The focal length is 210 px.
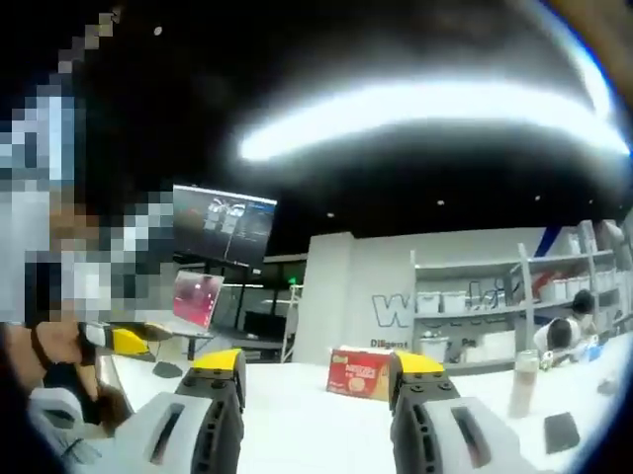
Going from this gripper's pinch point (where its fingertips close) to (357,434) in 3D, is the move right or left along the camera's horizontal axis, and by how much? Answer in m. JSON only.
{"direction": "right", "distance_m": 0.073}

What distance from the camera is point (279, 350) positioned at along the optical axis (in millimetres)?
2774

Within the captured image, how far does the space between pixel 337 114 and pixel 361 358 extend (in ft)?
5.506

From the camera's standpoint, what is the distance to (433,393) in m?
0.060

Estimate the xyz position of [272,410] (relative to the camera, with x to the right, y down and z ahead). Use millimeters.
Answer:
(-106, 374, 398)

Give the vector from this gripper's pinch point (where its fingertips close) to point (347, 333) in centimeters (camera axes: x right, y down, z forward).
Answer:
(44.0, 107.7, 275.6)

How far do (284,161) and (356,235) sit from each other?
1.705 m

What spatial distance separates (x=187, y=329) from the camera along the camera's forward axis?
649 millimetres

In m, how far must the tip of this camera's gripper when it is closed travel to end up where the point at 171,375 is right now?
0.561

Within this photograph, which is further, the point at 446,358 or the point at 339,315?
the point at 339,315

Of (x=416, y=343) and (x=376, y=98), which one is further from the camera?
(x=416, y=343)

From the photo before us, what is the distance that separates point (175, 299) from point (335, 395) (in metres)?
0.810

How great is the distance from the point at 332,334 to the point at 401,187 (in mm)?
2107

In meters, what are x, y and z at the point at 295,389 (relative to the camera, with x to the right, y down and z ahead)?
(-0.074, 0.466, 0.620)

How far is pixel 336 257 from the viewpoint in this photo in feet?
10.456

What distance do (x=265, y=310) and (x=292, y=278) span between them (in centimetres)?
84.7

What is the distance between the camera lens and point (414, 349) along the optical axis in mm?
2061

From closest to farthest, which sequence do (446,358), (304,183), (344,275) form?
1. (446,358)
2. (304,183)
3. (344,275)

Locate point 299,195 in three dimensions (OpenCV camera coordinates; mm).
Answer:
(-225, -787, 2653)

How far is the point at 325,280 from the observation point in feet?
10.157

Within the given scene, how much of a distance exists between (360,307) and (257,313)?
1.960m

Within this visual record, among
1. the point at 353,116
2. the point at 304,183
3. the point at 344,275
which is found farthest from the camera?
the point at 344,275

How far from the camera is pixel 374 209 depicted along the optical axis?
2702mm

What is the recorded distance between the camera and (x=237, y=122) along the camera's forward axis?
162.3cm

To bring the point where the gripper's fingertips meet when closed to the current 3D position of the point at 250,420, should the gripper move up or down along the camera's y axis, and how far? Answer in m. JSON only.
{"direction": "down", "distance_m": 0.280}

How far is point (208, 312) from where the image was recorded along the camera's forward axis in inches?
28.87
